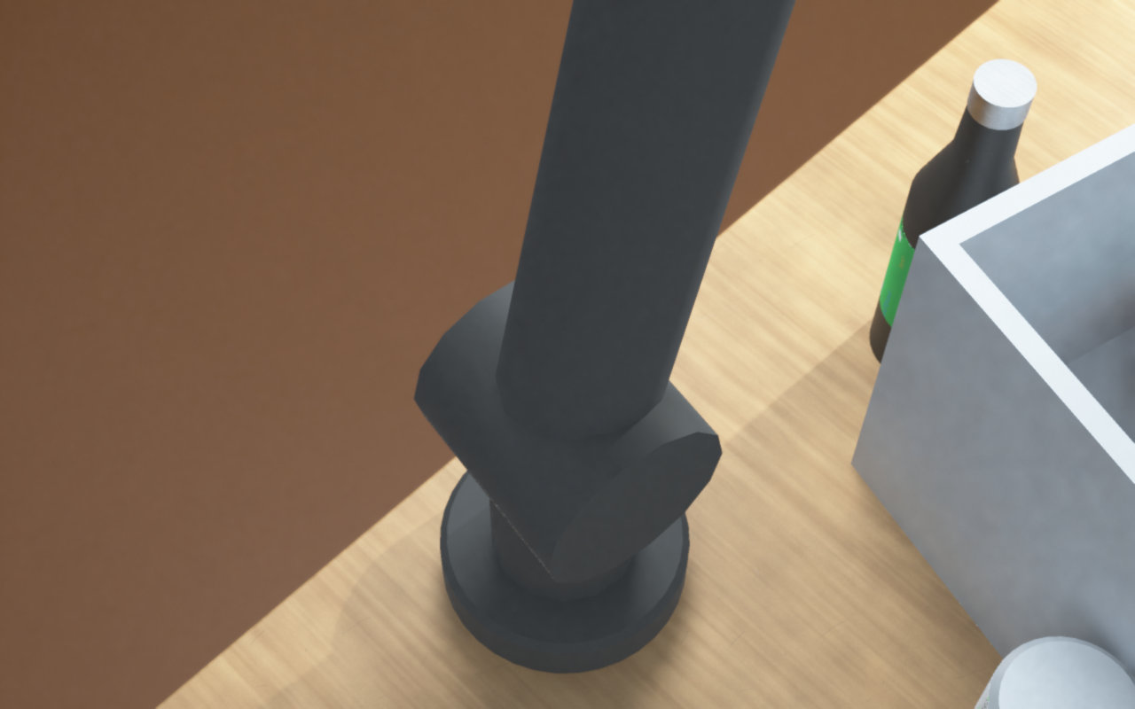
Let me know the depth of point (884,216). 43.5 inches
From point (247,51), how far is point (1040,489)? 64.2 inches
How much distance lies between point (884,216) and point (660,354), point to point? 15.3 inches
